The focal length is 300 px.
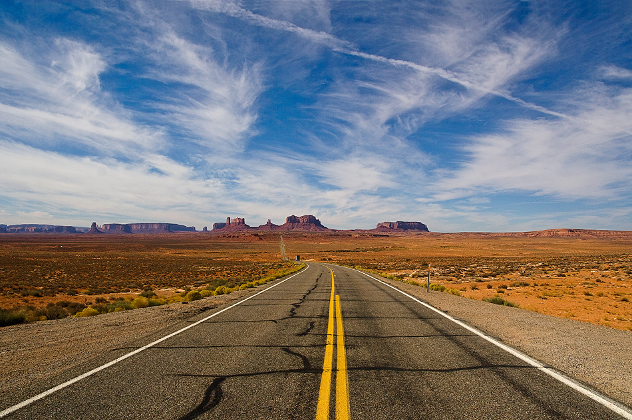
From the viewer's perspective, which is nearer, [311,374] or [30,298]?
[311,374]

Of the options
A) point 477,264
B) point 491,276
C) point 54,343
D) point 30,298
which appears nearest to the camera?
point 54,343

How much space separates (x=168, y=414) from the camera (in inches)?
128

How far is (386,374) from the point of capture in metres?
4.23

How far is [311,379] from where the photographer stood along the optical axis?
4066 mm

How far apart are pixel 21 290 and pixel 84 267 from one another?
24.8 meters

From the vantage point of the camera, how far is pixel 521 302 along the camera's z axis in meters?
15.0

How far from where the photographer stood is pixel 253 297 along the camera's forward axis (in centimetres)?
1270

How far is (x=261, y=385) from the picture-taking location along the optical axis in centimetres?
391

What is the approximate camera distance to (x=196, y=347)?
18.5 ft

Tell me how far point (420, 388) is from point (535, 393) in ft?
4.46

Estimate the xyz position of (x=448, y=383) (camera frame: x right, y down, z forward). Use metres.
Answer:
(1.74, 2.28, 3.97)

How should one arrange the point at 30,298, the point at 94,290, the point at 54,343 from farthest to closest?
the point at 94,290, the point at 30,298, the point at 54,343

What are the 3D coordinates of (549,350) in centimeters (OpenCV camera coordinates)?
(415, 251, 538)

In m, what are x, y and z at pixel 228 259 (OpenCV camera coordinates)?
(-20.00, 11.33, 69.00)

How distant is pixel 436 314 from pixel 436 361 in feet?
14.2

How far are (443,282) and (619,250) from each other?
85.4 m

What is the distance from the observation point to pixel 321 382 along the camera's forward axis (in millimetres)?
3922

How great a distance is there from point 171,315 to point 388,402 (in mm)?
7537

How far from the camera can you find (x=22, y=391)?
152 inches

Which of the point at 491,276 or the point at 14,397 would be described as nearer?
the point at 14,397

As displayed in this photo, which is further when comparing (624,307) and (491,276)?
(491,276)

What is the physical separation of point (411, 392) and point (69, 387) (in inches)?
172
